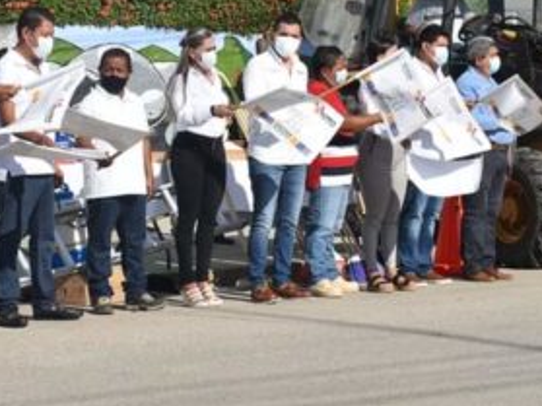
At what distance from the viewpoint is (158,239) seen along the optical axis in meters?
13.1

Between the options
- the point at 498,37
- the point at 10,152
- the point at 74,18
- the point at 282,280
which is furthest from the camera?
the point at 74,18

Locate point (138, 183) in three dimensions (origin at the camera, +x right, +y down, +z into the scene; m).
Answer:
(-0.84, -0.12, 11.33)

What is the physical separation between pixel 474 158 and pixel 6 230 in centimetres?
425

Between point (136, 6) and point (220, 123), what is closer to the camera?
point (220, 123)

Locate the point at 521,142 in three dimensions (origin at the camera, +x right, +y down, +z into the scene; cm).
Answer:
(218, -53, 1575)

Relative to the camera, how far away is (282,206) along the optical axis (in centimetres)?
1234

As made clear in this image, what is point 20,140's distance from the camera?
10.4 metres

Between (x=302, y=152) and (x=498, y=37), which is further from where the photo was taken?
(x=498, y=37)

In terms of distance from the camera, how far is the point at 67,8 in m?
23.4

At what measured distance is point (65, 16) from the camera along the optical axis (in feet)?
76.6

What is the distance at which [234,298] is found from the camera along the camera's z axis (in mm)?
12724

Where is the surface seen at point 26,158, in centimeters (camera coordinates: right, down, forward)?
(-145, -26, 1060)

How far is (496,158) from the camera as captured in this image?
1375cm

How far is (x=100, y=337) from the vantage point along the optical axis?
10.3 m

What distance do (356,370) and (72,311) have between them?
2715 millimetres

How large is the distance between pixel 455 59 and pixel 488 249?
2.05 meters

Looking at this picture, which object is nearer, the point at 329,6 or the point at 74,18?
the point at 329,6

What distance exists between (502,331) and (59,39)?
13.3m

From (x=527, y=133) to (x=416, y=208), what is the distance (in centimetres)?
180

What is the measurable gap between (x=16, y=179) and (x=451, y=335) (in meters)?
2.72

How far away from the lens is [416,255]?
13.5 metres

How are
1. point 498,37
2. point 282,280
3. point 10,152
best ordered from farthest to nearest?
point 498,37 > point 282,280 > point 10,152
